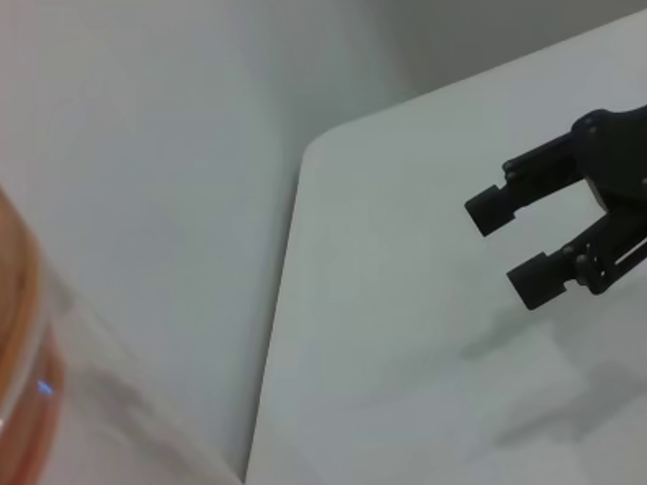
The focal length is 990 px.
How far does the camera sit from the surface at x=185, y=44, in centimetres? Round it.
That's 64 centimetres.
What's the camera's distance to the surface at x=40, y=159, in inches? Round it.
It's about 18 inches away.
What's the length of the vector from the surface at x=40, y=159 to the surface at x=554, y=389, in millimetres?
Looks like 264 millimetres.
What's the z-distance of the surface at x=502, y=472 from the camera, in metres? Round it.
It's about 0.44 metres away.
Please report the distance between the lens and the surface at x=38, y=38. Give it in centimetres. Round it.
That's 49 centimetres.
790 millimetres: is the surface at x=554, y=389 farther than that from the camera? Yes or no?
no
